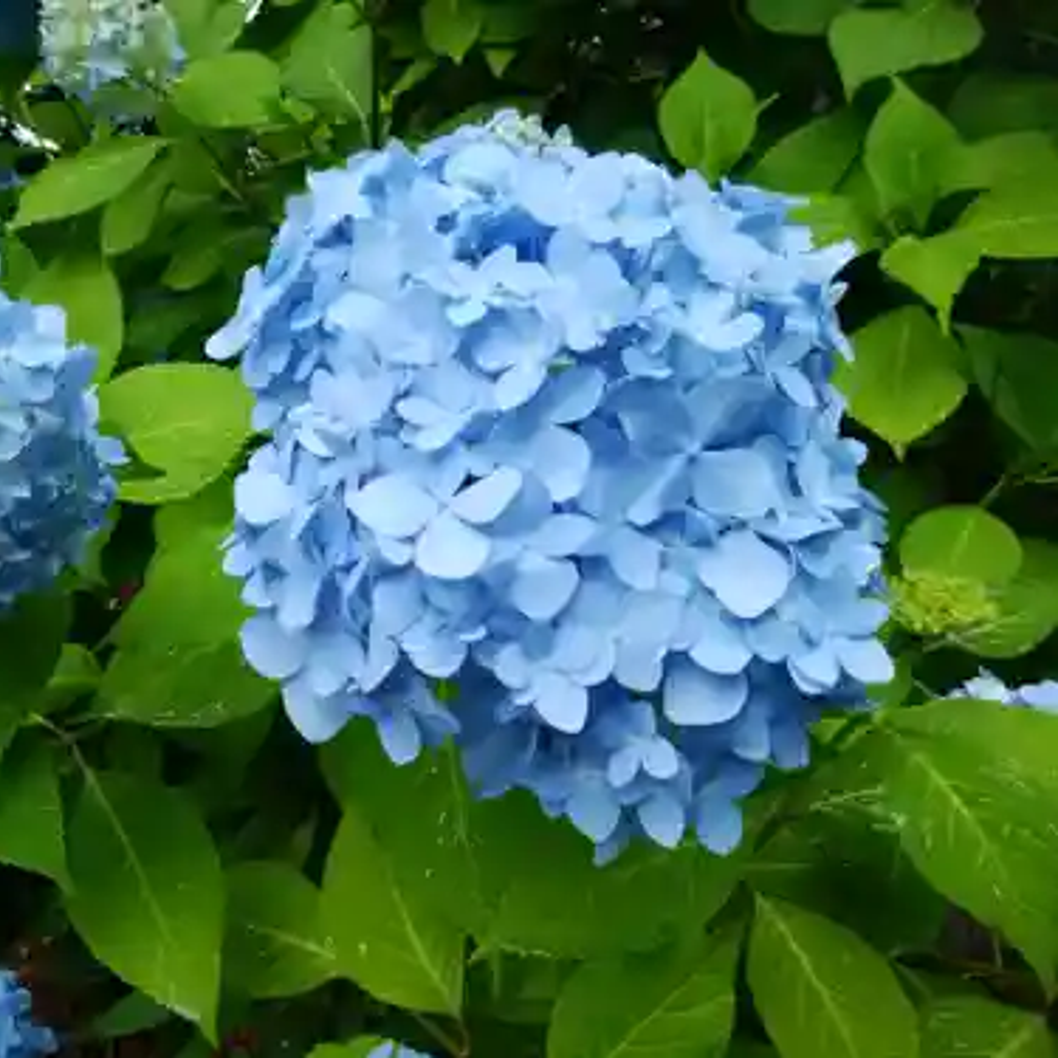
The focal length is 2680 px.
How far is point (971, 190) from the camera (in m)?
1.05
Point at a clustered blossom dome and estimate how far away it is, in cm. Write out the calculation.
Position in the image: (557, 475)
Edges: (359, 159), (737, 836)
Size in pixels = √((737 − 359)² + (836 − 159)²) = 775 px
True size ≈ 20.3 cm
Depth = focal length × true size / size in pixels = 2680 × 20.3 / 775 = 70.2 cm
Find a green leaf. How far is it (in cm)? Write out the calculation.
Position in the image: (148, 892)
Edges: (105, 777), (210, 1039)
Size in pixels = √((210 − 105)² + (1039 − 777)²) = 282 px
True size ≈ 9.1 cm
Depth = focal length × true size / size in pixels = 2680 × 9.1 / 282 = 86.5 cm
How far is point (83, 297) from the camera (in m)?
0.95
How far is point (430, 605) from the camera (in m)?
0.69
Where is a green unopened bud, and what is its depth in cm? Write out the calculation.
Position in the image: (940, 602)
Edges: (892, 596), (997, 610)
Size in pixels = √((997 − 892)² + (610 − 596)²) = 106 px
True size ≈ 3.3 cm
Depth = focal length × true size / size in pixels = 2680 × 3.3 / 106 = 83.4 cm
